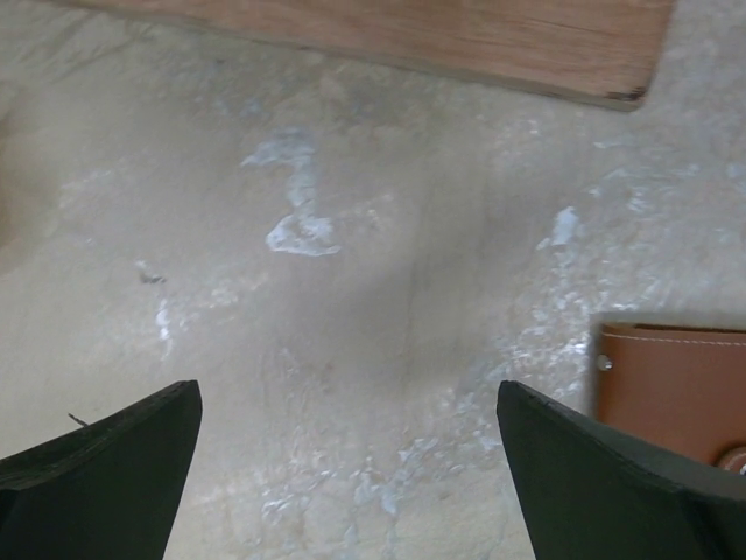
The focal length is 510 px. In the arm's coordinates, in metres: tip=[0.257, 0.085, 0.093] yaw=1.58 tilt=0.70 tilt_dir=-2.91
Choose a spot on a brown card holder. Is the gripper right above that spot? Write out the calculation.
Brown card holder: at (709, 391)
Spot straight below the gripper: (385, 320)
Offset right in the image: about 0.130 m
Offset up in the image: about -0.021 m
Image right, in the arm's axes = (cos(yaw), sin(yaw)) = (cos(1.58), sin(1.58)) = (-0.009, 1.000)
Image up, in the arm's axes = (-sin(yaw), cos(yaw)) = (-1.000, -0.009)
Move = offset right * image right + offset up * image up = 0.130 * (-0.009, 1.000) + (-0.021) * (-1.000, -0.009) = (0.020, 0.130) m
New position = tip + move = (0.257, 0.085) + (0.020, 0.130) = (0.277, 0.215) m
Length of the move = sqrt(0.020^2 + 0.130^2) = 0.132 m
Lined up (within 0.02 m)? 0.132 >= 0.02, so no
